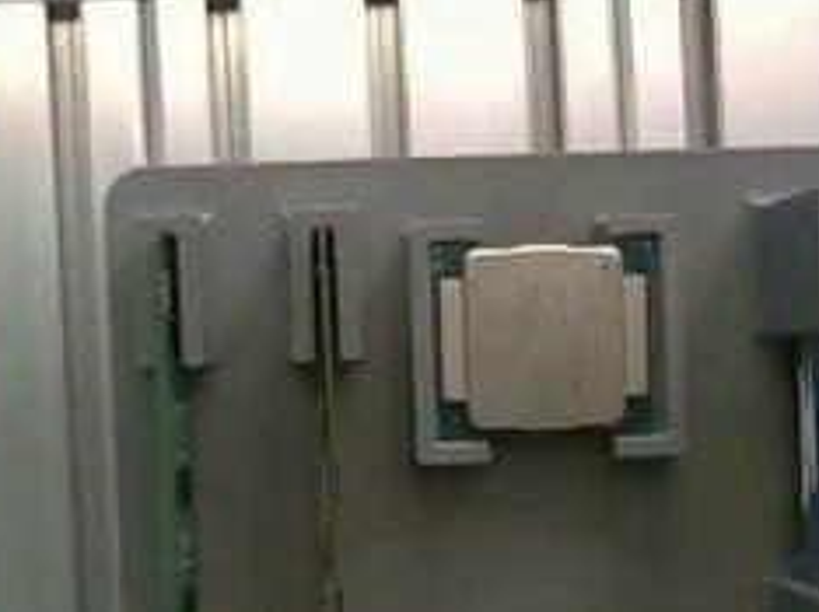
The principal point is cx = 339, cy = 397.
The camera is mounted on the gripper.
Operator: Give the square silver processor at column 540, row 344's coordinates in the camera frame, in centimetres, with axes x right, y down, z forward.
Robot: (4.7, -1.3, 32.7)
